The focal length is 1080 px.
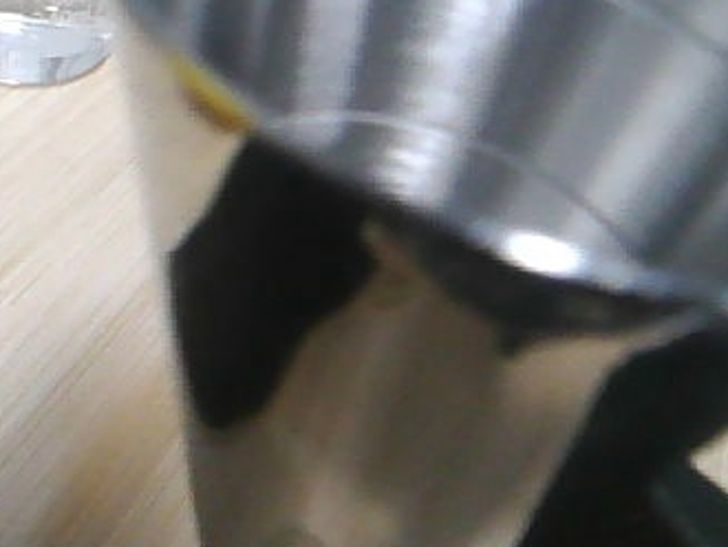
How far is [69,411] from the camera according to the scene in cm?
17.2

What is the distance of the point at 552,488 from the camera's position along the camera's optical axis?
76 mm

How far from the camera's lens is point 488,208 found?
110mm

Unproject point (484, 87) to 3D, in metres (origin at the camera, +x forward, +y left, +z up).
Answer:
(0.105, -0.012, 0.018)

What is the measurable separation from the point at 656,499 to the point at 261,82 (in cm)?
4.7

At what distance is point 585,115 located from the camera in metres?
0.104

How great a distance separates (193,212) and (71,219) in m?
0.149

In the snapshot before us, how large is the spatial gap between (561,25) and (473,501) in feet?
0.159

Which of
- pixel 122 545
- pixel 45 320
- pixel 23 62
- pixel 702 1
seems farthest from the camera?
pixel 23 62

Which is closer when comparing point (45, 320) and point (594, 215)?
point (594, 215)

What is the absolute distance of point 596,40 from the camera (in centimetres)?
10.0

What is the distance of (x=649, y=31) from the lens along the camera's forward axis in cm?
9.8

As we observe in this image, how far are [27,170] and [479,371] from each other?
166 millimetres

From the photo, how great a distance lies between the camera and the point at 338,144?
0.349 feet

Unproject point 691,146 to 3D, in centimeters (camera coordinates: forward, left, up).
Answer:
(9.8, -2.8, 1.1)

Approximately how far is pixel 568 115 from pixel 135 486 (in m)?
0.094

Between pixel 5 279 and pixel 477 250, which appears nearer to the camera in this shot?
pixel 477 250

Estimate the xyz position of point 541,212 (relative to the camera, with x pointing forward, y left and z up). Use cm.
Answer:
(10.8, -1.7, 0.6)

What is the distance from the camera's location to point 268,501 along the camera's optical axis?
0.075 meters

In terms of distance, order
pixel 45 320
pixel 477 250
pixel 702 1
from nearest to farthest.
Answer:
pixel 477 250, pixel 702 1, pixel 45 320

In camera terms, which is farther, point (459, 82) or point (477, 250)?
point (459, 82)

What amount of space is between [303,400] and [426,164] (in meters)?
0.050

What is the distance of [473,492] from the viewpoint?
70 millimetres
